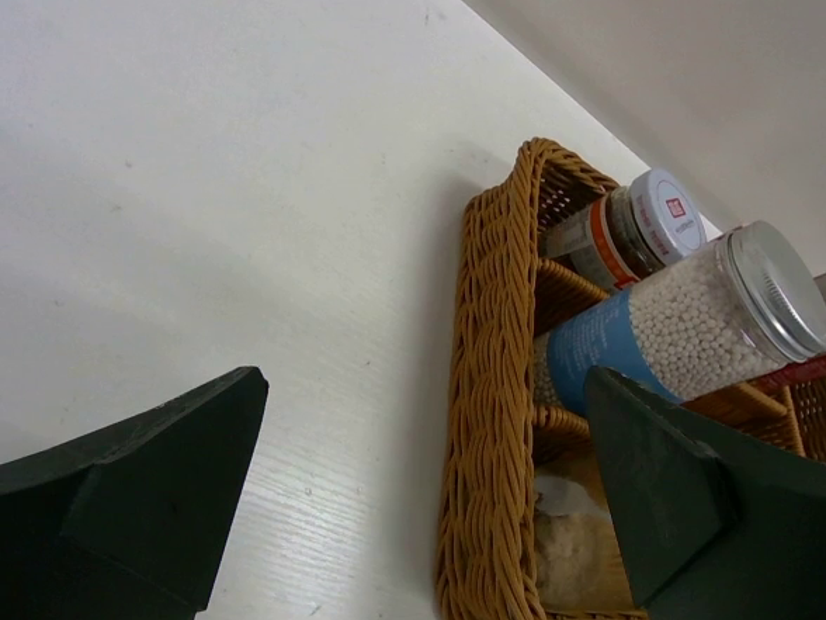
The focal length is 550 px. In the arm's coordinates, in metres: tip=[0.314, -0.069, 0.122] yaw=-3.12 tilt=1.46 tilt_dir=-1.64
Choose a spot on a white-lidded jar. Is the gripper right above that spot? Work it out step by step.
White-lidded jar: at (732, 314)
Spot straight below the gripper: (270, 470)
Gap right in the picture: about 0.119 m
Gap up in the picture: about 0.046 m
Picture right, in the arm's axes = (cos(yaw), sin(yaw)) = (cos(-3.12), sin(-3.12)) = (-1.000, -0.022)
Picture up, in the arm's axes = (-sin(yaw), cos(yaw)) = (0.022, -1.000)
Move = gap right * picture right + gap up * picture up = 0.119 * (-1.000, -0.022) + 0.046 * (0.022, -1.000) = (-0.118, -0.049) m
New position = tip + move = (0.314, -0.069) + (-0.118, -0.049) = (0.196, -0.118) m
Distance to move = sqrt((-0.118)^2 + (-0.049)^2) = 0.128 m
Lined up (within 0.02 m)? 0.128 >= 0.02, so no
